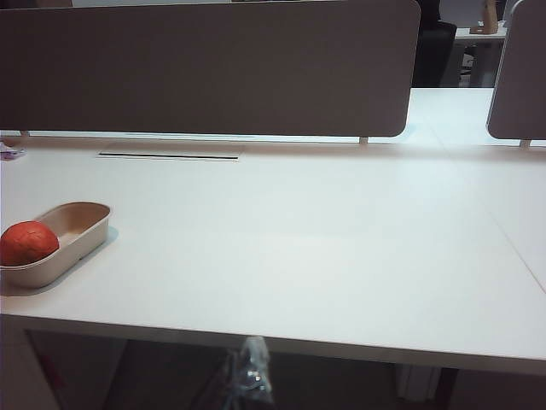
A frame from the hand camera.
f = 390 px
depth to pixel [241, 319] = 479 mm.
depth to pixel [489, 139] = 1054 mm.
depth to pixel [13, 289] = 540 mm.
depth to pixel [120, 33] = 974 mm.
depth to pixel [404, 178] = 841 mm.
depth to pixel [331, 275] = 550 mm.
